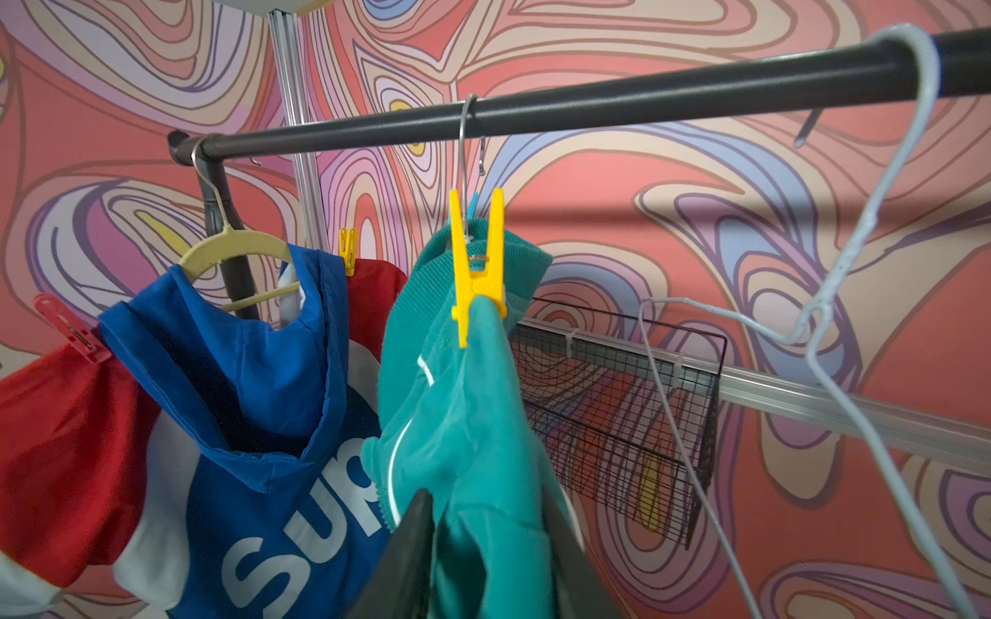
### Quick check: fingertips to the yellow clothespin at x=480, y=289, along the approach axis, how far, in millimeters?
76 millimetres

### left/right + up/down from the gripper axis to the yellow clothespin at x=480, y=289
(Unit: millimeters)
1 millimetre left; 28 millimetres up

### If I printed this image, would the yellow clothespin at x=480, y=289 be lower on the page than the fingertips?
no

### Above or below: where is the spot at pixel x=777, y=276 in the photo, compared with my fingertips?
above

